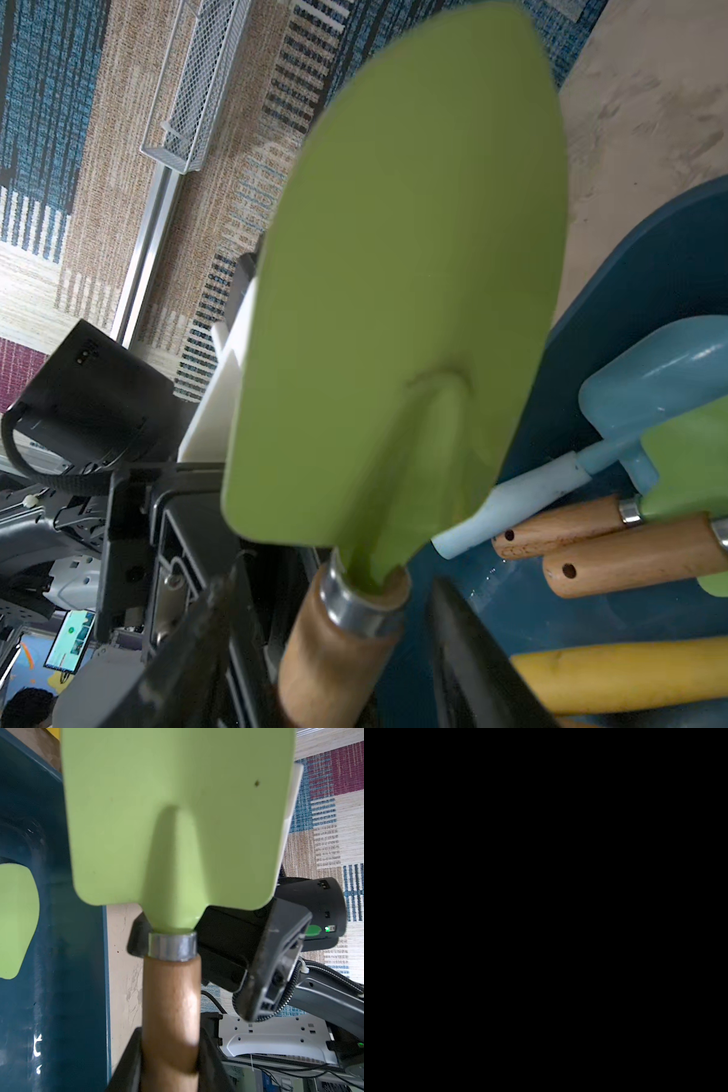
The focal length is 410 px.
From where the picture was taken, the yellow-handled shovel at (x=637, y=675) is about 17.6 centimetres away.
The side of the gripper that the yellow-handled shovel at (x=637, y=675) is on is the right.
With the gripper as reference, the pale blue shovel at (x=686, y=378) sits to the right.
In the eye-in-hand camera, the up/down gap between the gripper's aim and the yellow-handled shovel at (x=637, y=675) is 10.4 centimetres down.
